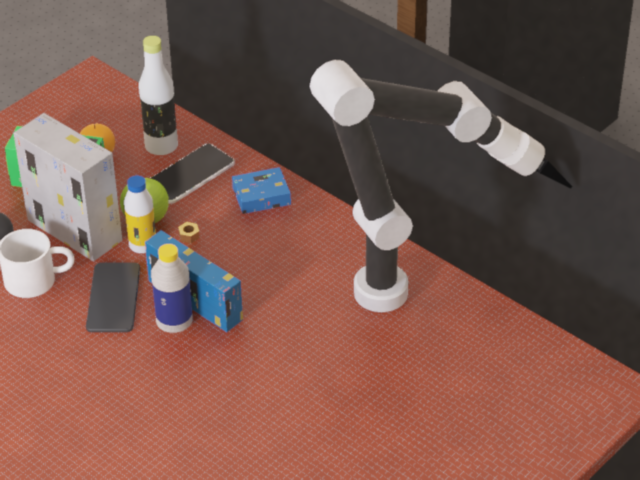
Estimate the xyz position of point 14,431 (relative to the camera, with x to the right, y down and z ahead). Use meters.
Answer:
(-0.467, 0.293, 2.679)

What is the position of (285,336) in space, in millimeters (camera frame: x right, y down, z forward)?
(-56, 155, 2823)

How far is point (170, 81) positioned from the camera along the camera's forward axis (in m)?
3.08

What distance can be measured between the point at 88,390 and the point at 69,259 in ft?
0.86

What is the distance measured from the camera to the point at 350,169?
2.67 metres

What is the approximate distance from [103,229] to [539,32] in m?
1.55

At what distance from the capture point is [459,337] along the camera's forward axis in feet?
9.24

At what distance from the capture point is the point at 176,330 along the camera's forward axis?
282.9 cm

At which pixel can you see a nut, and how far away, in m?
[186, 234], 2.979 m

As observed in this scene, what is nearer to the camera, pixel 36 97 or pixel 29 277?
pixel 29 277

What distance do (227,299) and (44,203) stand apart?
1.300ft

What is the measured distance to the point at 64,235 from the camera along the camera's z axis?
9.761ft

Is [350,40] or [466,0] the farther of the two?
[466,0]

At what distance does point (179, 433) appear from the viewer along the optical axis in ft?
8.77

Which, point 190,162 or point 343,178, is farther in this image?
point 343,178

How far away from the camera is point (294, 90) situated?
11.011 ft

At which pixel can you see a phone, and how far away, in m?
(193, 171), 3.114 m

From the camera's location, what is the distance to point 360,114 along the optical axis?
8.393 feet

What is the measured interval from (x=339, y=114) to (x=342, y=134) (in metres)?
0.07
